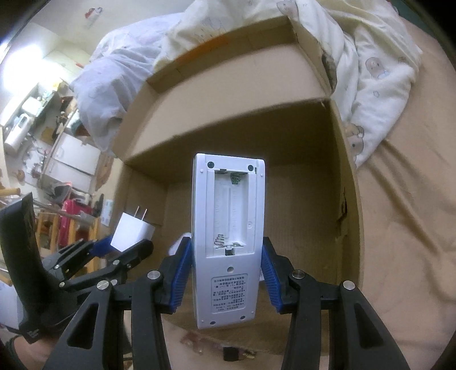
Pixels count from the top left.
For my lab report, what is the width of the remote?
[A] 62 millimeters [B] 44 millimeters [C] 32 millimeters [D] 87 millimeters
[B]
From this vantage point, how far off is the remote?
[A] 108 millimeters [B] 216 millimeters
[A]
